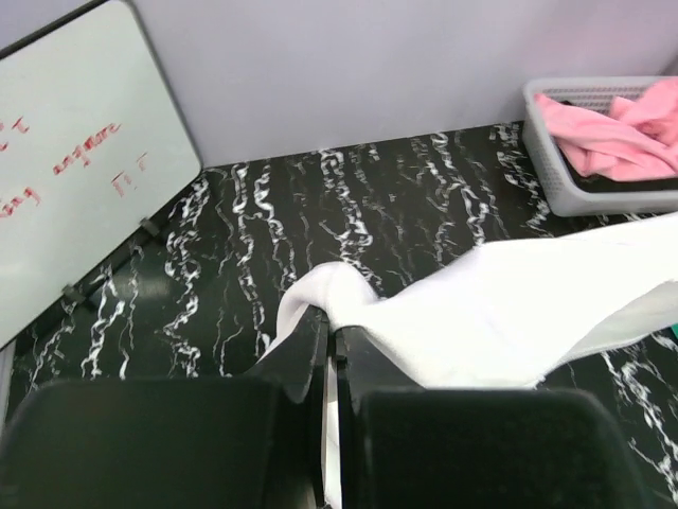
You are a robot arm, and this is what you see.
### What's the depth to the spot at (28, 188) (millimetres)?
Maybe 474 mm.

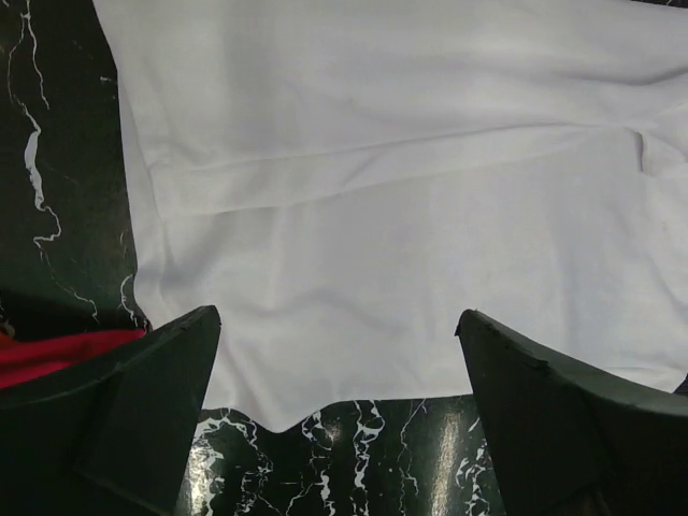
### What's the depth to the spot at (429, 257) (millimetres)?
Maybe 337 mm.

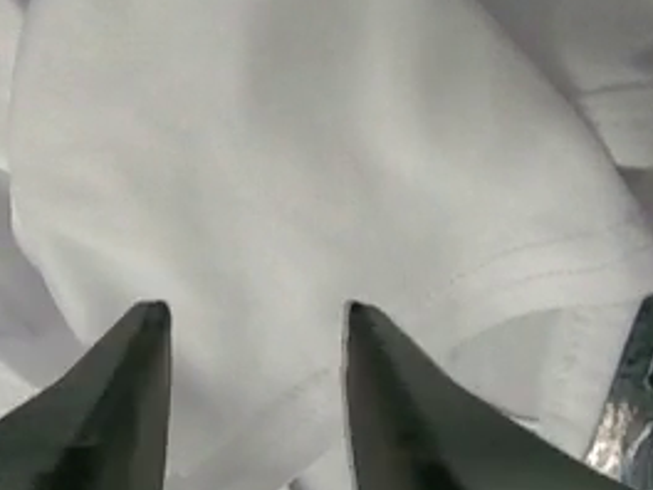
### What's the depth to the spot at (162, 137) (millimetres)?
Maybe 185 mm.

